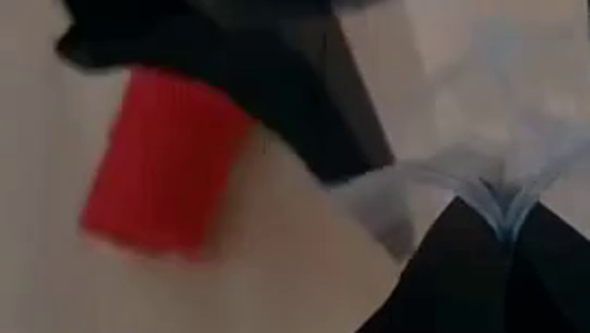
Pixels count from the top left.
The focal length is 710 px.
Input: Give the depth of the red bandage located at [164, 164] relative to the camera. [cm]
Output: Depth: 23.5 cm.
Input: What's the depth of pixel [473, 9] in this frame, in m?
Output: 0.278 m.
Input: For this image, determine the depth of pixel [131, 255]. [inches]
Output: That's 10.4 in.
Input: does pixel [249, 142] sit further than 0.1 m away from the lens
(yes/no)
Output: Yes.
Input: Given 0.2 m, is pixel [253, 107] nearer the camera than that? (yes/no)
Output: Yes.
